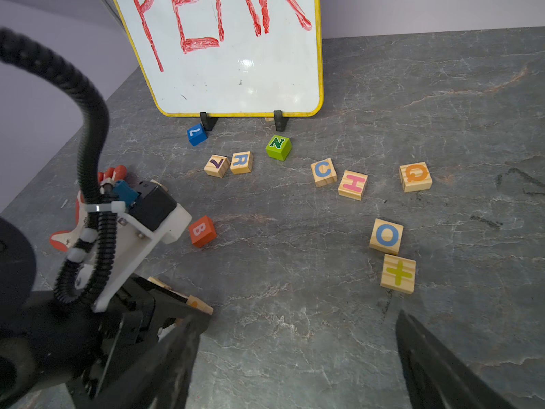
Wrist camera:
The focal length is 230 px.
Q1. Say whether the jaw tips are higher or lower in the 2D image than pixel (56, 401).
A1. Higher.

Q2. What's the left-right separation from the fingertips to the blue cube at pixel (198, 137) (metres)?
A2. Left by 0.18m.

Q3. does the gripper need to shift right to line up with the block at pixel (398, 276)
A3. Yes.

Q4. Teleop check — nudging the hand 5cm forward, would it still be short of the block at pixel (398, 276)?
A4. Yes.

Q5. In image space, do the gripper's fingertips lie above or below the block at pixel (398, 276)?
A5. Below.

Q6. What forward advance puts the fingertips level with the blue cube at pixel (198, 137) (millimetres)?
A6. About 354mm.

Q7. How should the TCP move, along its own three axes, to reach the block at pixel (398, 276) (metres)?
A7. Right by 0.10m; down by 0.08m; forward by 0.11m.

